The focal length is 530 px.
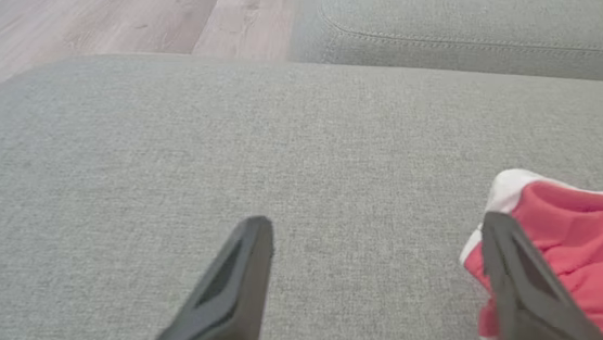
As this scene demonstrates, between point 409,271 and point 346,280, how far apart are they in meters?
0.028

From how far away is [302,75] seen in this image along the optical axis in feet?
1.315

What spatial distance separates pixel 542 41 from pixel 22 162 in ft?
1.615

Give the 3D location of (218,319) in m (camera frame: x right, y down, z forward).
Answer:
(-0.012, 0.022, 0.079)

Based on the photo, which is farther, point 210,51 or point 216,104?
point 210,51

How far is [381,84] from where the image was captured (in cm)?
38.5

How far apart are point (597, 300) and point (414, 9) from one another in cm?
48.7

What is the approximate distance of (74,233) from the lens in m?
0.256

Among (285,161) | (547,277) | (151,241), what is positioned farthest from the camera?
(285,161)

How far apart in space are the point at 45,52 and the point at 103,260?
116.2cm

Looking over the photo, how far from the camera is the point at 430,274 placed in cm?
22.2

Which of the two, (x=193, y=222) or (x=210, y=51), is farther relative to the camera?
(x=210, y=51)

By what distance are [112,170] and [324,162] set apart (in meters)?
0.112

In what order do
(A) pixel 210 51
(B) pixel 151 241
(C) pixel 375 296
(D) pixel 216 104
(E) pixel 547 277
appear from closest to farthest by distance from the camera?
(E) pixel 547 277, (C) pixel 375 296, (B) pixel 151 241, (D) pixel 216 104, (A) pixel 210 51

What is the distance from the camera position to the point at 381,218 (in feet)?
0.822

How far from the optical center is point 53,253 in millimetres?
246

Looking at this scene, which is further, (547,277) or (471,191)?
(471,191)

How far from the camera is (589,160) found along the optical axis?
0.286m

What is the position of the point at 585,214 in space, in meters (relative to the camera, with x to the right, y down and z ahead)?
(0.092, 0.014, 0.162)

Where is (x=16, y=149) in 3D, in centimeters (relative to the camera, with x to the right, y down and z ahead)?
(-15.8, -1.1, 31.8)

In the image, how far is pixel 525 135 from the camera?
31.1cm

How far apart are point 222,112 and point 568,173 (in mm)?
211

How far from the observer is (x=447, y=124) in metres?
0.324
